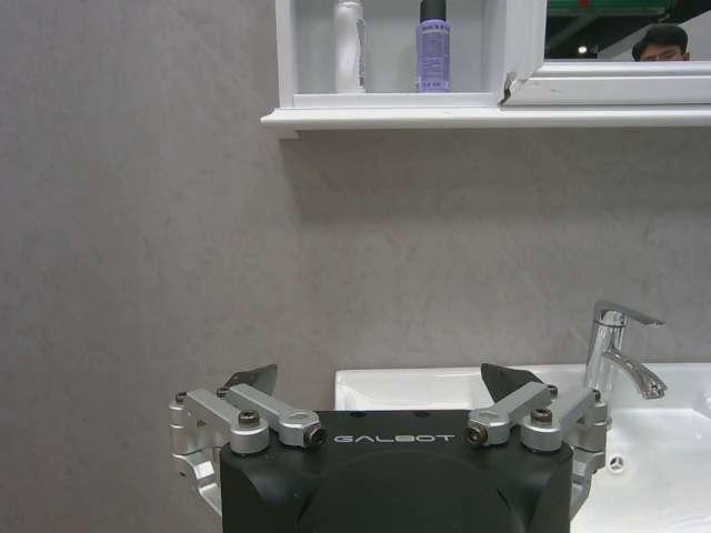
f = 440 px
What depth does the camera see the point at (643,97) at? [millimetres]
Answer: 536 millimetres
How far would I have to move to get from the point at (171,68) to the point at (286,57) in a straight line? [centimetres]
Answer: 21.1 centimetres
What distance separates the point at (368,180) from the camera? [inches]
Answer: 26.2 inches
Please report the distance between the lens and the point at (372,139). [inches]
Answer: 25.7 inches
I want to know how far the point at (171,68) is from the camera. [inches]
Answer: 25.0 inches
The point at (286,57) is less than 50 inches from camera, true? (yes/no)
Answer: Yes
